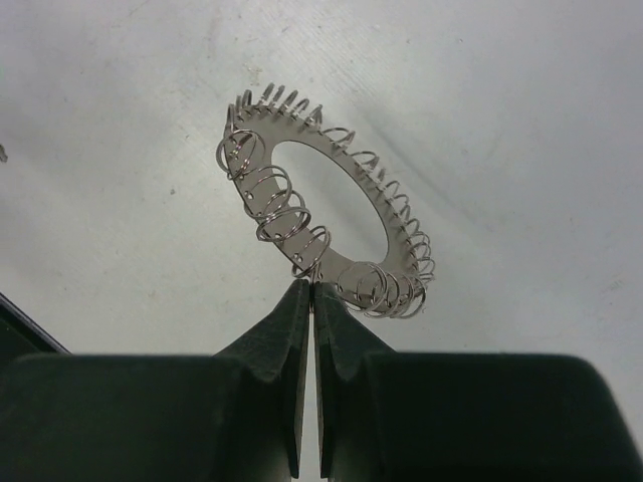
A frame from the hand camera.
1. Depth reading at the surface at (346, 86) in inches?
12.8 in.
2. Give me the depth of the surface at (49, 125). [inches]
14.1 in.
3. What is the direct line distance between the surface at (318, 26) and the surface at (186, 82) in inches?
4.8 in.
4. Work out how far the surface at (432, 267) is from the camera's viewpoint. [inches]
14.1 in.
